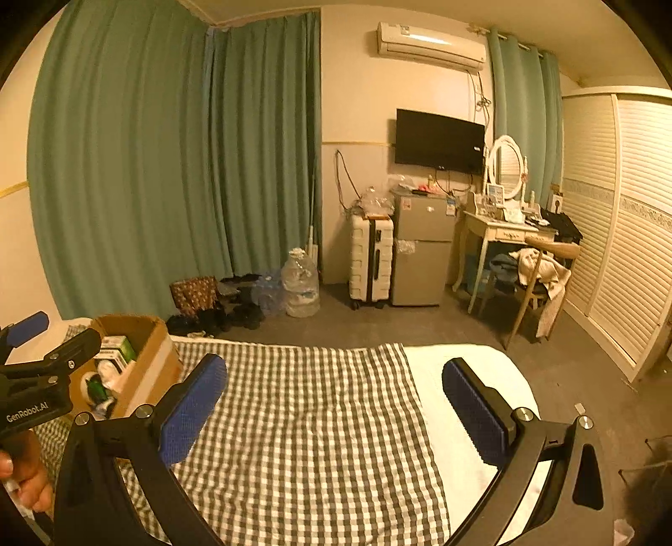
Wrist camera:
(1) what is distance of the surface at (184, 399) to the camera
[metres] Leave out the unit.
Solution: 0.071
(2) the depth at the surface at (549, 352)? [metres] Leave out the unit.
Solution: 1.233
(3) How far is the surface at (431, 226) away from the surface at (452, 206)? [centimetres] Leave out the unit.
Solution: 20.1
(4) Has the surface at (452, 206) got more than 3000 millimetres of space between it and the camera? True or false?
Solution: False
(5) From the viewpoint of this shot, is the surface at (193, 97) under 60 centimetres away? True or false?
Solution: False
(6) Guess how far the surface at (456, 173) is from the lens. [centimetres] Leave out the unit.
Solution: 171.5
